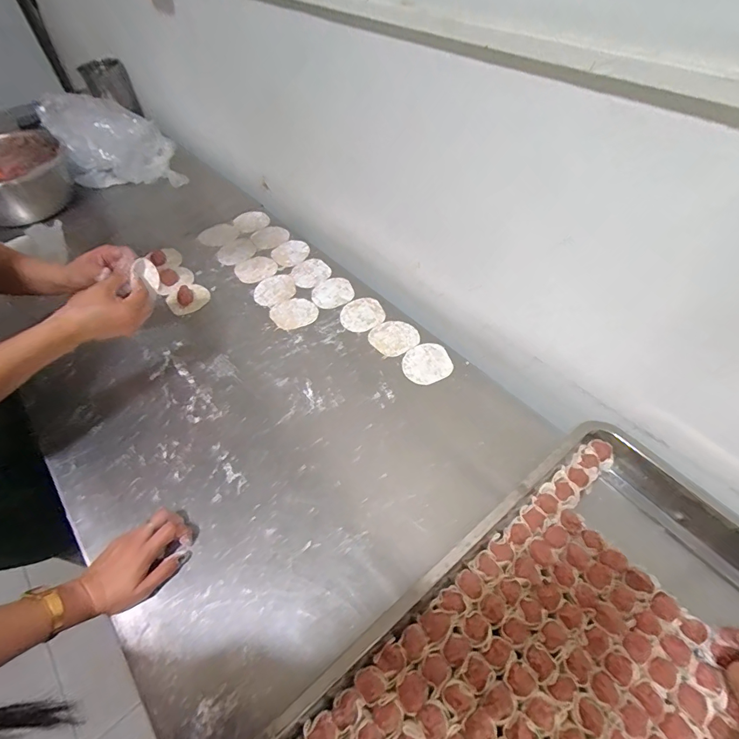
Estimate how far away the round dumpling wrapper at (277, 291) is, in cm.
83.6
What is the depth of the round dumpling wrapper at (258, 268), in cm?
87.5
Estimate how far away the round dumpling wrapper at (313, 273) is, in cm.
86.5
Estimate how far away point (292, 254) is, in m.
0.903
